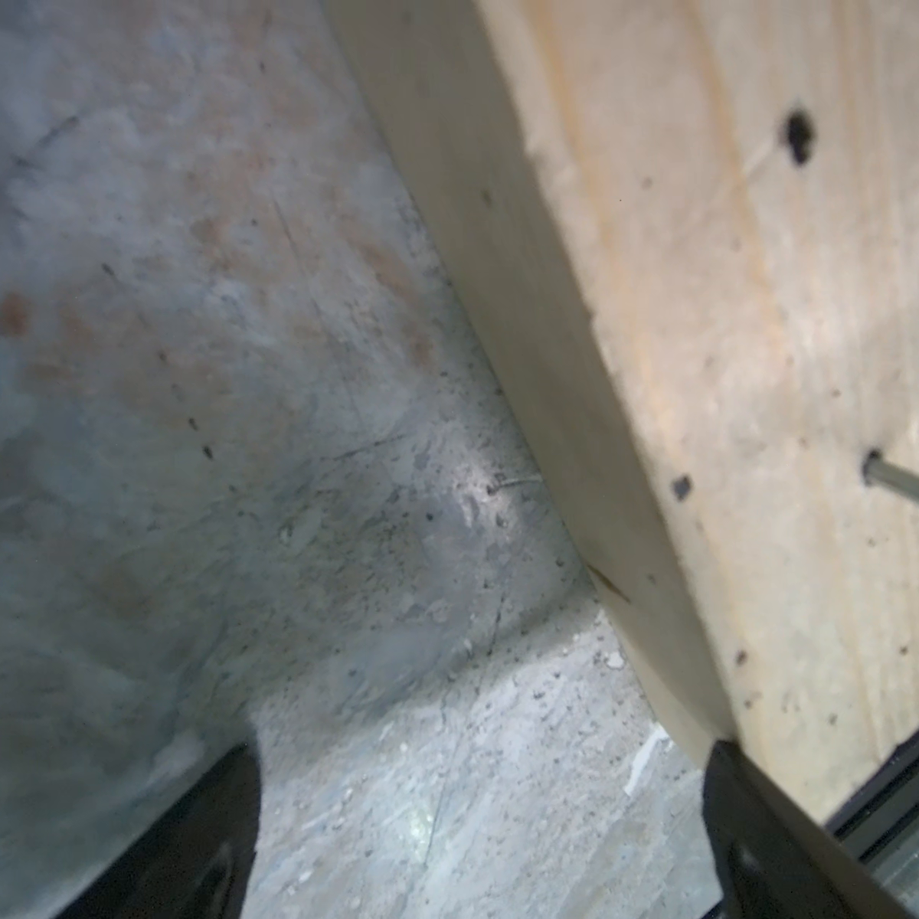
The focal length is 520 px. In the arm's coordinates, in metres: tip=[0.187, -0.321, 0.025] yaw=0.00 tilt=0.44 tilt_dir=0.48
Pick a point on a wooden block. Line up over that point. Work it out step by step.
Wooden block: at (726, 196)
Spot straight below the gripper: (448, 700)
Offset right in the image ≈ 0.020 m
Offset up in the image ≈ 0.086 m
Image right, in the arm's axes = (cos(yaw), sin(yaw)) = (cos(0.00), sin(0.00)) = (1.000, 0.000)
Image up, in the arm's axes = (-sin(yaw), cos(yaw)) = (0.000, 1.000)
Move = offset right × image right + offset up × image up = 0.020 × (1.000, 0.000) + 0.086 × (0.000, 1.000) = (0.020, 0.086) m
Target = tip + move = (0.187, -0.321) + (0.020, 0.086) = (0.207, -0.235) m
Distance to move = √(0.020² + 0.086²) = 0.088 m
Lined up before the move (within 0.02 m)? 0.088 ≥ 0.02, so no
